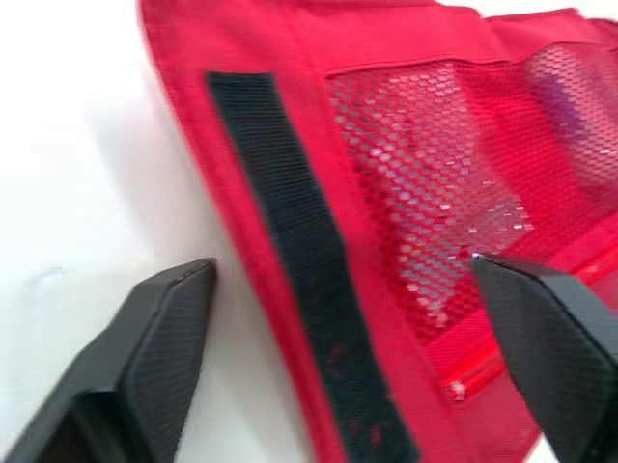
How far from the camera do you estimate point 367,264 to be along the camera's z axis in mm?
110

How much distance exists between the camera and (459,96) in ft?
0.46

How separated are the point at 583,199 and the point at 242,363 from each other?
0.17 meters

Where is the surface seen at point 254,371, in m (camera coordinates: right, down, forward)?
(-0.015, 0.036, 0.099)

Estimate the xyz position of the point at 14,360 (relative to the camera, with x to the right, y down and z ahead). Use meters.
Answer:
(-0.062, 0.026, 0.077)

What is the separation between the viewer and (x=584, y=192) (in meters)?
0.18

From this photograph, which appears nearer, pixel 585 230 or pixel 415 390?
pixel 415 390

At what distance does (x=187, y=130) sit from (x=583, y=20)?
248 mm

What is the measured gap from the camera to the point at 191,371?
7.9cm

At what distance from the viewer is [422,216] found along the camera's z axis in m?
0.12

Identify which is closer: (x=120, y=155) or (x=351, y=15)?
(x=120, y=155)

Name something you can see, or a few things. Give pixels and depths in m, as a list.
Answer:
- strip (300, 260): 0.097 m

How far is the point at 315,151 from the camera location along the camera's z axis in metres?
0.11

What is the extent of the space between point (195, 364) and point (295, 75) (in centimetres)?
8.2

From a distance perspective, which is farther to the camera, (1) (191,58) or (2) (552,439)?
(1) (191,58)

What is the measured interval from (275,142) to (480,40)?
12.1 cm

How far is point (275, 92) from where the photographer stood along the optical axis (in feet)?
0.35

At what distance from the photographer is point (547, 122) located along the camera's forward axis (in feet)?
0.59
